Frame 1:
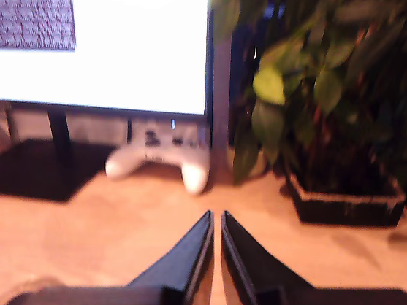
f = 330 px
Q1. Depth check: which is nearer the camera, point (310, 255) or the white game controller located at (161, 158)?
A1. The closer one is point (310, 255).

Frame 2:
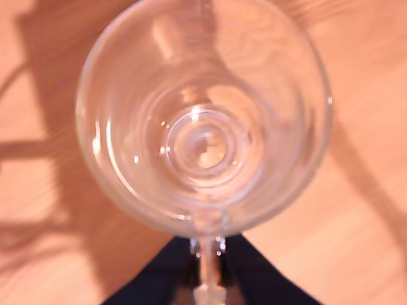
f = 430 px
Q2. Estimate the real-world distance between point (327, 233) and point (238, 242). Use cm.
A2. About 19.5 cm apart.

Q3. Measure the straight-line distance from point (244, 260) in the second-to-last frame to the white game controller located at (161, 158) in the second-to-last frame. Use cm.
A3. approx 40.0 cm

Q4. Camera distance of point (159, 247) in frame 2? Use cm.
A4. It's 28.6 cm away.

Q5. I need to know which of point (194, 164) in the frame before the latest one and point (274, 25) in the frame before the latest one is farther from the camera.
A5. Point (194, 164) in the frame before the latest one lies farther out.

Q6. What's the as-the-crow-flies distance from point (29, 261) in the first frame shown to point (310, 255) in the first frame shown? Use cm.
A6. They're about 29.0 cm apart.

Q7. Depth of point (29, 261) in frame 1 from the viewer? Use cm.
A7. It's 34.5 cm away.

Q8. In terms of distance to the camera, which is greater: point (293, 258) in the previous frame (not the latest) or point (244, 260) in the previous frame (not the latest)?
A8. Point (293, 258) in the previous frame (not the latest) sits farther back.

